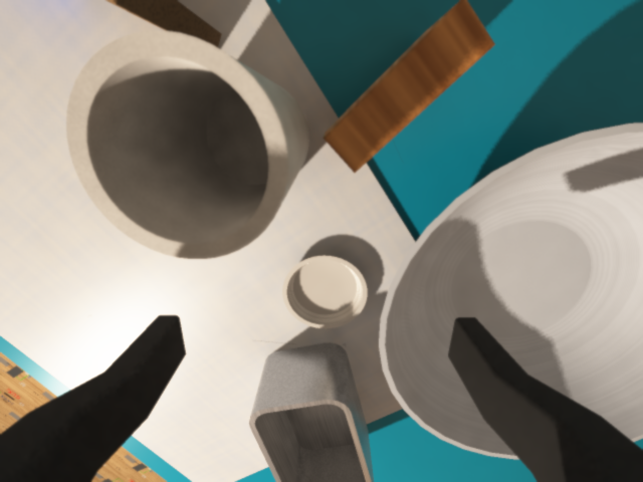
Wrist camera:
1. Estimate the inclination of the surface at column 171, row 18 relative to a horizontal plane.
about 90°
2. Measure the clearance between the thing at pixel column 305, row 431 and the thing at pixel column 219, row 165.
about 10.9 cm
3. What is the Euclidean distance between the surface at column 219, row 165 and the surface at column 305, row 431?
about 20.6 cm
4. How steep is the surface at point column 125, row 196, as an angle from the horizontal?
about 90°
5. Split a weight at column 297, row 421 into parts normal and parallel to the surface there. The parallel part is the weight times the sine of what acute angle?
about 0°
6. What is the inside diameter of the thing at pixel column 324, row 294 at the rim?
about 4.5 cm
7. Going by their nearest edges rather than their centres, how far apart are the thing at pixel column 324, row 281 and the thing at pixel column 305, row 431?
about 1.9 cm
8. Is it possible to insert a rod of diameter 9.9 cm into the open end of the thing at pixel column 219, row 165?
no
